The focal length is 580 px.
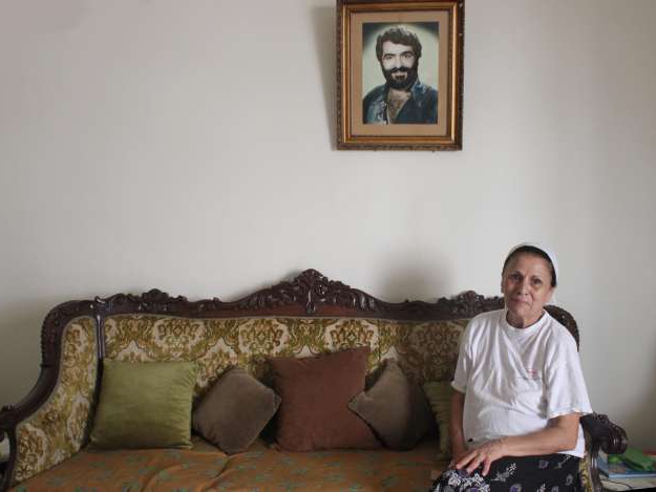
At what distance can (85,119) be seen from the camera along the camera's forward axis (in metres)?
2.86

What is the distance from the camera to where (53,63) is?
2853 mm

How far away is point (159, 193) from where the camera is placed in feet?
9.33

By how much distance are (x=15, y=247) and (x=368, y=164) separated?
183 centimetres

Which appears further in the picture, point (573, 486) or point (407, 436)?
point (407, 436)

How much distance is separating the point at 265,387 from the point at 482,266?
117 cm

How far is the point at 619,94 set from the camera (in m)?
2.71

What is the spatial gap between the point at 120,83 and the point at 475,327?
204cm

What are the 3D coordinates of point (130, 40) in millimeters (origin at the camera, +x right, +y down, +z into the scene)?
(-962, -1003, 2817)

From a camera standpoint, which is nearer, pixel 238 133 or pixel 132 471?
pixel 132 471

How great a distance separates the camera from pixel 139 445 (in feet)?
7.87

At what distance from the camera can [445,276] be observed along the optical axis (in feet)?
9.15

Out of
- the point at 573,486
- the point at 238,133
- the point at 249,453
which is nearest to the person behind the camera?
the point at 573,486

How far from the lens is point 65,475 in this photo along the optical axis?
215cm

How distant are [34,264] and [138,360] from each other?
0.81 metres

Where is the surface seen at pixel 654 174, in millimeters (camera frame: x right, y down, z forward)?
(1550, -339, 2728)

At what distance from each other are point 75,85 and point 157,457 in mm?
1821

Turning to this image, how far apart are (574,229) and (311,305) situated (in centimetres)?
131

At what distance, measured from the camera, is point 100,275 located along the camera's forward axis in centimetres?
290

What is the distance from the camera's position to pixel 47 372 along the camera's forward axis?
8.07 feet

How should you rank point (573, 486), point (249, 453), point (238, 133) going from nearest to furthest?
point (573, 486), point (249, 453), point (238, 133)

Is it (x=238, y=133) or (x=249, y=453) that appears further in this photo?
(x=238, y=133)

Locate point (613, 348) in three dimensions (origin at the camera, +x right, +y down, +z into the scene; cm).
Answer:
(138, 50, 277)
